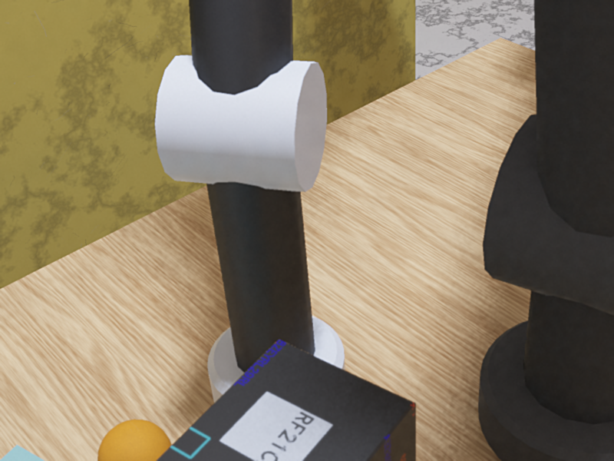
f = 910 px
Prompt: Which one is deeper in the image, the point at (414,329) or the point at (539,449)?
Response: the point at (414,329)

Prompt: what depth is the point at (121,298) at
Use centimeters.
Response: ~62.4 cm

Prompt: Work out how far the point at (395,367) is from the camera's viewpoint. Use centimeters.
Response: ~55.4 cm

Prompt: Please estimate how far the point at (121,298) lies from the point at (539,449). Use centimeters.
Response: ~30.1 cm

